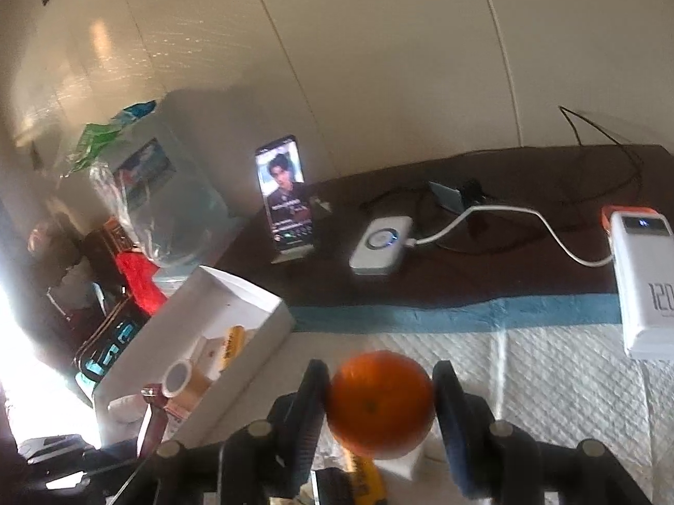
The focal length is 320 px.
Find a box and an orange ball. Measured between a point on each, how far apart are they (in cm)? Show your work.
Box: at (215, 300), depth ≈ 45.3 cm
Orange ball: at (381, 396), depth ≈ 9.9 cm
Offset in the image plane ≈ 26.0 cm
Depth offset = 45.3 - 9.9 = 35.4 cm
Distance = sqrt(offset in the image plane^2 + depth offset^2) = sqrt(26.0^2 + 35.4^2) = 43.9 cm
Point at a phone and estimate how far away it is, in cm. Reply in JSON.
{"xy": [283, 190], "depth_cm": 43.3}
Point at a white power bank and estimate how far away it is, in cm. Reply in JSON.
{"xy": [648, 335], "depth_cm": 16.8}
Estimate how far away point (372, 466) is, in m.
0.200
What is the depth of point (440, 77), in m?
0.472
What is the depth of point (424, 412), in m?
0.099
